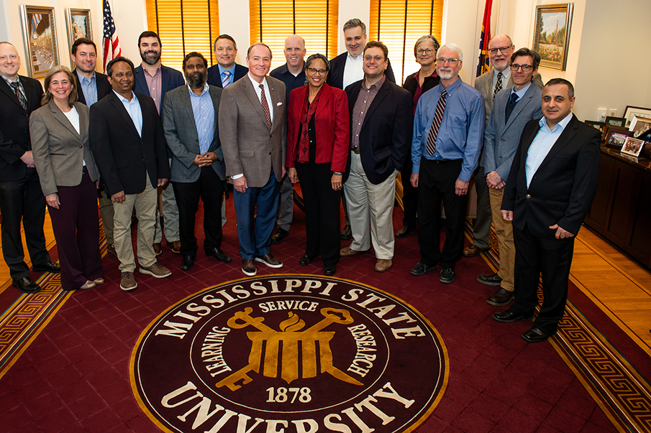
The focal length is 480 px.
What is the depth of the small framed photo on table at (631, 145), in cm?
499.2
